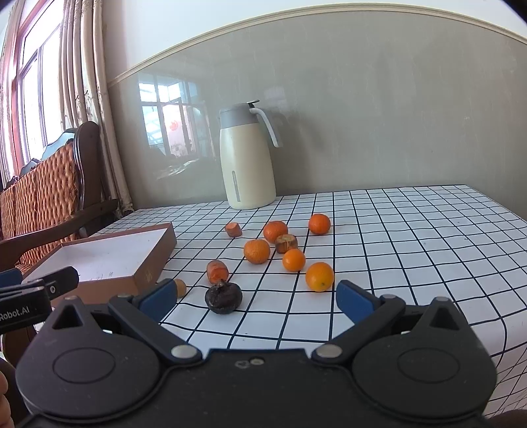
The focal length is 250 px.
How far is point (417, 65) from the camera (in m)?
0.478
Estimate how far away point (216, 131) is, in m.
0.724
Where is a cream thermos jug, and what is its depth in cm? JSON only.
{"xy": [244, 150], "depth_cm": 58.5}
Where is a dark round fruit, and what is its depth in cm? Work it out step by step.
Position in the image: (224, 296)
Endpoints: (216, 284), (232, 311)
Span in the image = √((232 - 216)² + (311 - 284)²) = 31 px
Physical span ≈ 3.5 cm
Distance from the camera = focal length · physical span / span in the image = 250 · 3.5 / 31 = 28.2 cm
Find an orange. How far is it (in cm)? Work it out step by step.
Position in the image: (319, 275)
Endpoints: (305, 276), (334, 276)
Span in the image = 334 - 305 = 29 px
Physical span ≈ 3.3 cm
Distance from the camera = focal length · physical span / span in the image = 250 · 3.3 / 29 = 28.4 cm
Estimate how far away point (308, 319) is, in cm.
23.5
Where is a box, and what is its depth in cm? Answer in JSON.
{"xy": [127, 260], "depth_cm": 43.7}
